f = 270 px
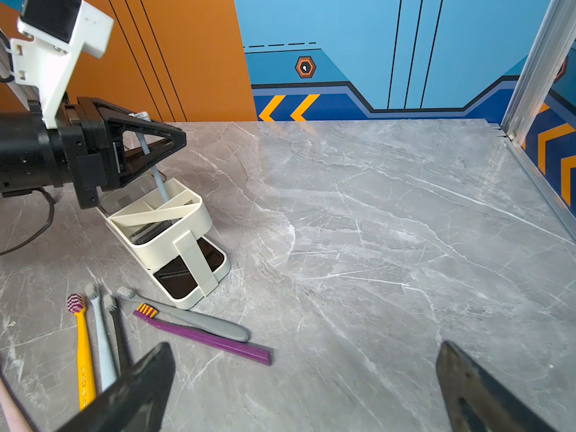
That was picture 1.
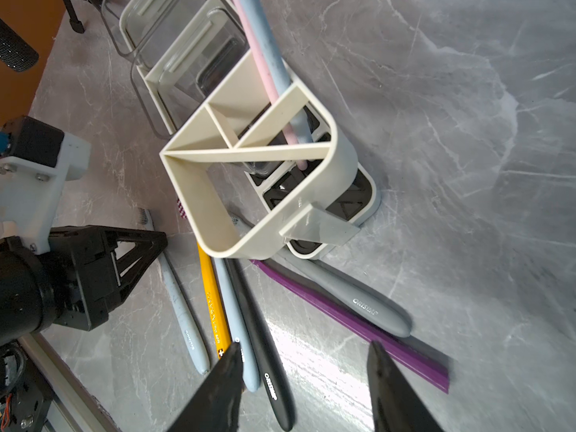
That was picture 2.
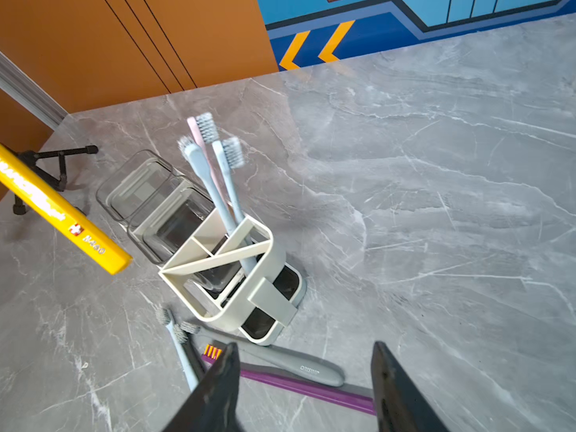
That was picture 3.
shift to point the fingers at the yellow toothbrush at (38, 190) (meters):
left by 0.145, up by 0.031
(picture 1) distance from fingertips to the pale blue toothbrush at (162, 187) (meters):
0.277
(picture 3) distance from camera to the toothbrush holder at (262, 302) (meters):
0.222
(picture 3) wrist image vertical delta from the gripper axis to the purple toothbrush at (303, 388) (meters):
down by 0.163
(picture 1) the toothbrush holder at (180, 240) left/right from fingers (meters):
left by 0.131
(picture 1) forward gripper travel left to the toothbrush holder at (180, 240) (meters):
0.166
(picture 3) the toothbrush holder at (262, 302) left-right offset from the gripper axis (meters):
left by 0.037
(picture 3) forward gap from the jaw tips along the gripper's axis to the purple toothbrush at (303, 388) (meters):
0.087
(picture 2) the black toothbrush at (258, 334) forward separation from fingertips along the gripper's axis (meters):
0.092
